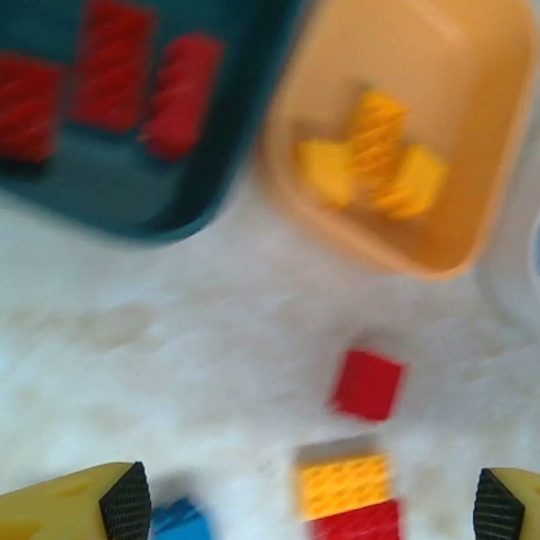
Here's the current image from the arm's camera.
**Question:** For a vector drawn from the red lego at (20, 86) to the orange-yellow studded plastic brick at (342, 485) in image coordinates, does its horizontal component point left or right?
**Answer:** Right.

**Question:** Suppose a fan blew on the orange tub at (449, 43) from the side that faces away from the centre of the picture. Which way would it get pushed, right or left?
**Answer:** Left.

**Question:** When listing objects in order starting from the image's right edge, does the red lego at (20, 86) come after or before the gripper?
**Answer:** After.

**Question:** Would the orange tub at (449, 43) have to move rightward in the picture to reach its centre?
**Answer:** No.

